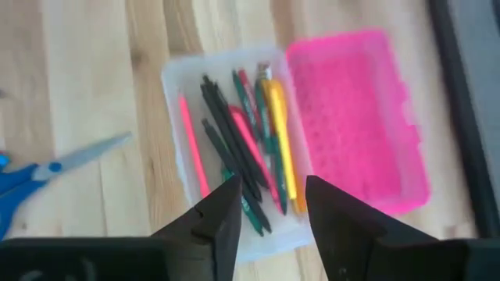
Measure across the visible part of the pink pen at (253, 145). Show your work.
Physical span ≈ 11.5 cm
Endpoints: (234, 106), (279, 198)
Span in the image = √((279 − 234)² + (198 − 106)²) = 102 px
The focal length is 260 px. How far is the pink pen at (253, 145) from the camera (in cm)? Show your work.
Depth = focal length × physical span ÷ span in the image = 260 × 11.5 ÷ 102 = 29.3 cm
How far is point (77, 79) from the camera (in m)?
0.278
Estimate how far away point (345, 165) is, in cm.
31.0
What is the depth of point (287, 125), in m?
0.283
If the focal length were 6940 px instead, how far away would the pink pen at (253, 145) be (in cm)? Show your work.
Depth = focal length × physical span ÷ span in the image = 6940 × 11.5 ÷ 102 = 782.5 cm
